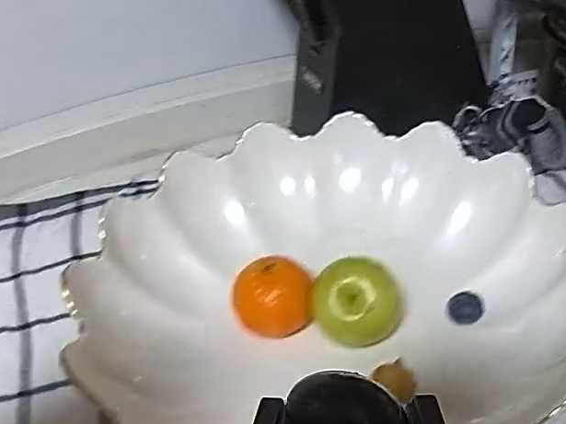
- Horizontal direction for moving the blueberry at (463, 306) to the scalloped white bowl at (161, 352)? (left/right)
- Left.
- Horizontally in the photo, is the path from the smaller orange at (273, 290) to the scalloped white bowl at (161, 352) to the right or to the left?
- Left.
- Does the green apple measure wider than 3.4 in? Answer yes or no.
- No.
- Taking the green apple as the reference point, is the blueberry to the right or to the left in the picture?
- Right.
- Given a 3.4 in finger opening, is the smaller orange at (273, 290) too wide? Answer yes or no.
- No.
